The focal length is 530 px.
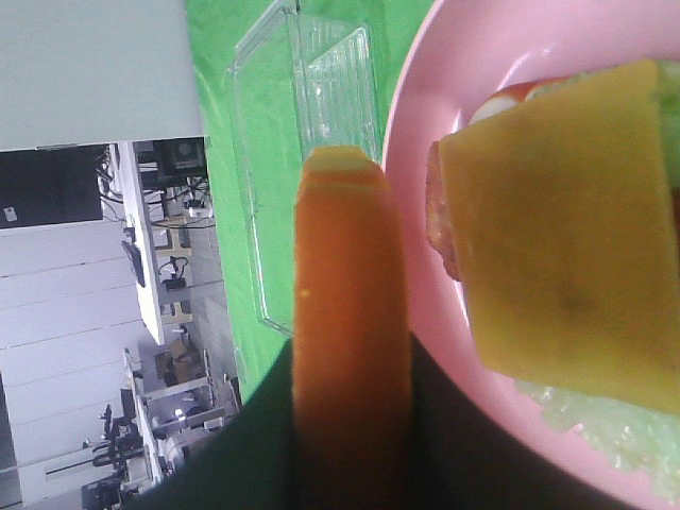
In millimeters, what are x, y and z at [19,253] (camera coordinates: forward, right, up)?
(4222, -2524, -144)

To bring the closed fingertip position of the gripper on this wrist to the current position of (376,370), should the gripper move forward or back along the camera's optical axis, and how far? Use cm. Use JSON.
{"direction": "back", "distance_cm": 3.9}

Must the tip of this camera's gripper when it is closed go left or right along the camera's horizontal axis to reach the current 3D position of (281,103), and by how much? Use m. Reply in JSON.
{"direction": "left", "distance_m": 0.047}

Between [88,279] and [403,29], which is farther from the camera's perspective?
[88,279]

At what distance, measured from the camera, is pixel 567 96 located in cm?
14.6

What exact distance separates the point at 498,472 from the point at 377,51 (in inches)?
10.11

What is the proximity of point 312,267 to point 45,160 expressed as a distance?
2186mm

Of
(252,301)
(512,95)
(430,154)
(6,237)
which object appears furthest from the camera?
(6,237)

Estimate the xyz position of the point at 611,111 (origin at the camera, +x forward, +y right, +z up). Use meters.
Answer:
(0.134, 0.068, 0.031)

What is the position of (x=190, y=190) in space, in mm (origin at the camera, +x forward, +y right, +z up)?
(3565, -1002, 298)

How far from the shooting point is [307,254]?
8.3 cm

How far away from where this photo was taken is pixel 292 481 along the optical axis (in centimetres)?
7.5

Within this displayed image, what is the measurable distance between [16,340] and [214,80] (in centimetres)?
446.3

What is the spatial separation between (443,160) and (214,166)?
51.1 centimetres

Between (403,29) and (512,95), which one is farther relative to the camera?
(403,29)

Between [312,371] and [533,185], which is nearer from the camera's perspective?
[312,371]

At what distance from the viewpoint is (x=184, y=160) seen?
265.6cm

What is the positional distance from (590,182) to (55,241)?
481.6 cm

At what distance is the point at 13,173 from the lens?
1.904m

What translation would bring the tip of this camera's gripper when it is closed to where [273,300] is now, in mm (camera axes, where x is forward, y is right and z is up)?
(273, -50, -17)

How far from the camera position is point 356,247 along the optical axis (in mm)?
82

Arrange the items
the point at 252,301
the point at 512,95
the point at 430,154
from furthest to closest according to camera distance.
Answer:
the point at 252,301, the point at 430,154, the point at 512,95

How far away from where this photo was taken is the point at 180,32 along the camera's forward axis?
2.237ft

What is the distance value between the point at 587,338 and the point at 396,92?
0.122 metres

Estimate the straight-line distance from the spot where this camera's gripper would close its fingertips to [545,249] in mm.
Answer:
76

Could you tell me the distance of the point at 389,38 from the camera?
278 mm

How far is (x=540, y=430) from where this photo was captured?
206 millimetres
